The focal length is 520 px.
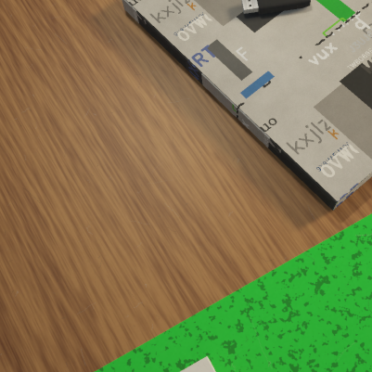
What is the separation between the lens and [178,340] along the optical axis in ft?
1.130

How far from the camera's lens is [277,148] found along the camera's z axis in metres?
0.379

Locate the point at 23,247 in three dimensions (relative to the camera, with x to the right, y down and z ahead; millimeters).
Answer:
(-117, 44, 382)

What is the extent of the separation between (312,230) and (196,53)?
0.542ft

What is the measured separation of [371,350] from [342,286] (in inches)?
1.77

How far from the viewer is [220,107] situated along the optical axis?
41.2 centimetres

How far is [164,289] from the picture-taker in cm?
35.9

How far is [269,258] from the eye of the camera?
0.361 m

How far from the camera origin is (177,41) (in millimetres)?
421

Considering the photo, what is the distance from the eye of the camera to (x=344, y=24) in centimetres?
41.2

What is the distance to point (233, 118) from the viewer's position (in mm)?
407

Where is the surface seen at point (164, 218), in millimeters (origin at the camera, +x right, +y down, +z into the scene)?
(-15, 24, 380)
